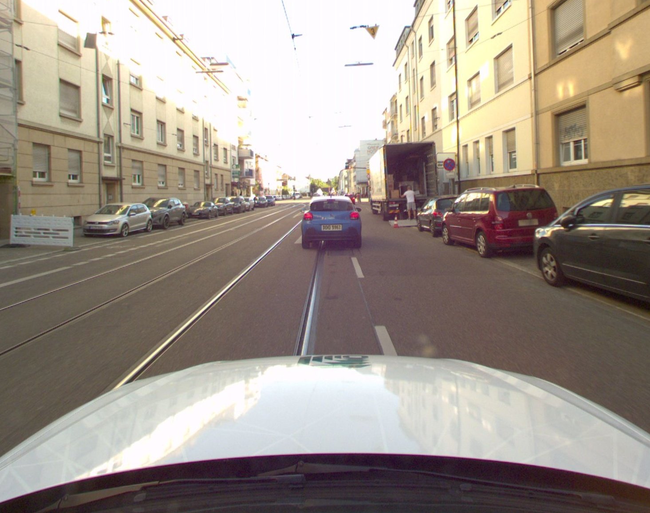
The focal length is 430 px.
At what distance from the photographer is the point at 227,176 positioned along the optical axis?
51.7 meters

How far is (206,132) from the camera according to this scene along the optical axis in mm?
43256

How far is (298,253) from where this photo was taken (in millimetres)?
11132

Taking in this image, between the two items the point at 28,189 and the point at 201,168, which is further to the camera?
the point at 201,168

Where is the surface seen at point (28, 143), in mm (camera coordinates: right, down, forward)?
(-12406, -4689, 17529)

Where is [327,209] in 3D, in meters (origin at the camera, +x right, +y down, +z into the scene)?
(0.04, -1.29, 11.57)

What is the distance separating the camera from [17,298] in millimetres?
6998

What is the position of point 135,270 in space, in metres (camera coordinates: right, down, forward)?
(-4.02, 0.26, 9.28)

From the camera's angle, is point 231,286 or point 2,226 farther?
point 2,226

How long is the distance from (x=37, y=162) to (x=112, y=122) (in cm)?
684

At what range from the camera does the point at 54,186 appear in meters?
19.3

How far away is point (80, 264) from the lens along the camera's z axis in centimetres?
1065

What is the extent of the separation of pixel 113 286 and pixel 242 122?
57098mm

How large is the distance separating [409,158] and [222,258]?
16853 mm

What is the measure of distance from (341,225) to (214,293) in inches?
203

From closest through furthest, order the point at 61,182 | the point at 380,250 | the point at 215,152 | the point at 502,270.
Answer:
the point at 502,270
the point at 380,250
the point at 61,182
the point at 215,152

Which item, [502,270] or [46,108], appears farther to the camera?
[46,108]

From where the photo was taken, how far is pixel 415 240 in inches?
546

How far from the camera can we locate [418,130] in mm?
34437

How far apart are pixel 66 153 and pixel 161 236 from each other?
748cm

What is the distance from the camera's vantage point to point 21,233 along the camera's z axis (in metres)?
14.4

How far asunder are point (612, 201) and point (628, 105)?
6.60 metres

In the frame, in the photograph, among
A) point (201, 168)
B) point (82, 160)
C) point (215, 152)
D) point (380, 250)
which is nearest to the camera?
point (380, 250)
